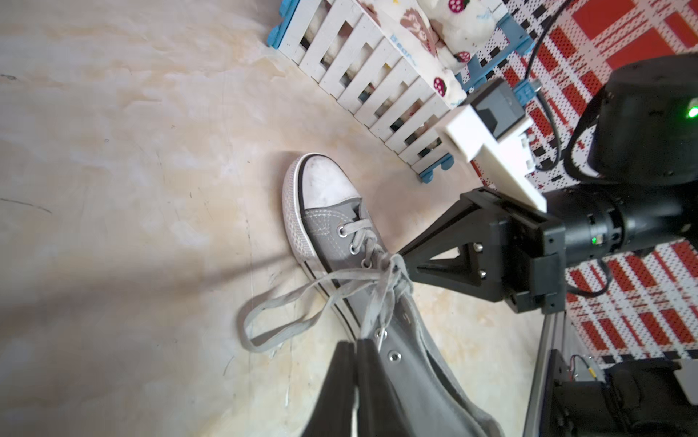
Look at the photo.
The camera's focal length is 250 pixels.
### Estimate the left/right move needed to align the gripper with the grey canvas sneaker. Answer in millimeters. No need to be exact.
Right 2 mm.

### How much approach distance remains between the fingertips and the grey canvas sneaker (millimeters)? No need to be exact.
Approximately 82 mm.

